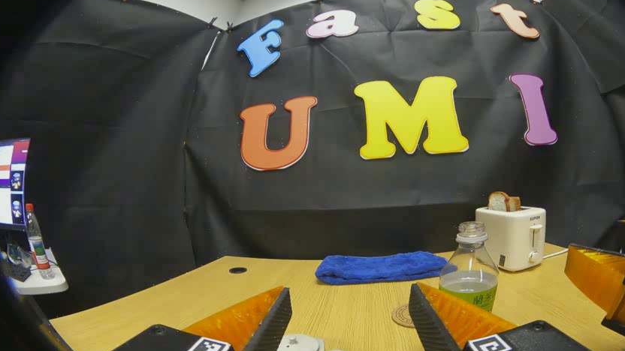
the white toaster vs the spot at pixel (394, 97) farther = spot at pixel (394, 97)
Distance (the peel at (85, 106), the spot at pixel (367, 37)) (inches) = Not found.
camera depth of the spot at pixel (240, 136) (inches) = 34.5
